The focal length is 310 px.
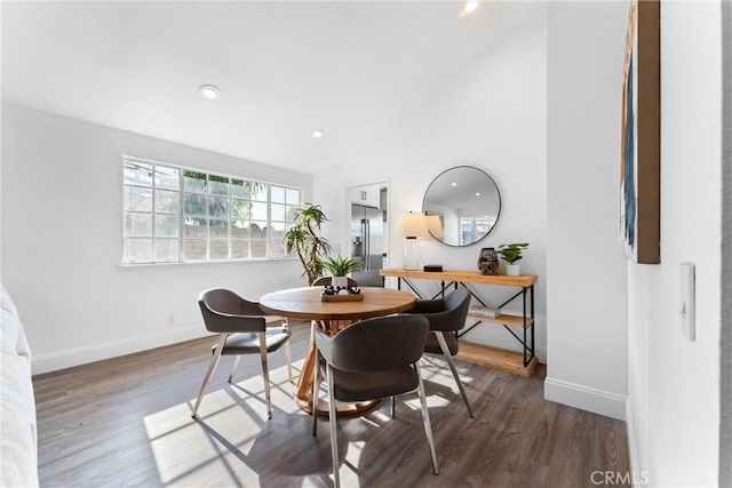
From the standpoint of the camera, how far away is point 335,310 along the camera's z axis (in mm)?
1759

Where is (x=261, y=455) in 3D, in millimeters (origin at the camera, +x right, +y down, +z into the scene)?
(-565, 1142, 1678)

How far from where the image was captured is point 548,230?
2252 millimetres

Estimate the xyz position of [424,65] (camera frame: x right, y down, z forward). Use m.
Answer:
(0.62, -1.88, 3.28)

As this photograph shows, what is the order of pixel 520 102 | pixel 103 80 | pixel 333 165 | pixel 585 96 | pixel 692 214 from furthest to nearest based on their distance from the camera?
1. pixel 333 165
2. pixel 520 102
3. pixel 103 80
4. pixel 585 96
5. pixel 692 214

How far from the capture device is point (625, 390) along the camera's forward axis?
200 centimetres

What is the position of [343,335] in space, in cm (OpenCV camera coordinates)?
(-10, 42, 142)

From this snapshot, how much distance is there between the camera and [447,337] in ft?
7.09

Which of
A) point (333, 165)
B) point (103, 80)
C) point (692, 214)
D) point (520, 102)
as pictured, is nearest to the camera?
point (692, 214)

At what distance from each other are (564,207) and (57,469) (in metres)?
3.31

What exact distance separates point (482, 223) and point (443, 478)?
8.15 ft

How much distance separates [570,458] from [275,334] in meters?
1.96

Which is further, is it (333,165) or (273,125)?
(333,165)

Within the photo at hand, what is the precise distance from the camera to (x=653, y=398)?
0.87 m

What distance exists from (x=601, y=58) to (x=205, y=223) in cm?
406

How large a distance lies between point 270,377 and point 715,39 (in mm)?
2932

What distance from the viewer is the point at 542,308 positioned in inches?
119

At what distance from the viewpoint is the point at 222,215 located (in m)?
3.99

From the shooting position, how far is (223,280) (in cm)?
395

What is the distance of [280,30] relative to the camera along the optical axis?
2498mm

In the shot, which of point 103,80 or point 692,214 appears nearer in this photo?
point 692,214

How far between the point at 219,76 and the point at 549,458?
11.9 feet

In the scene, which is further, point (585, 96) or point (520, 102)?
point (520, 102)
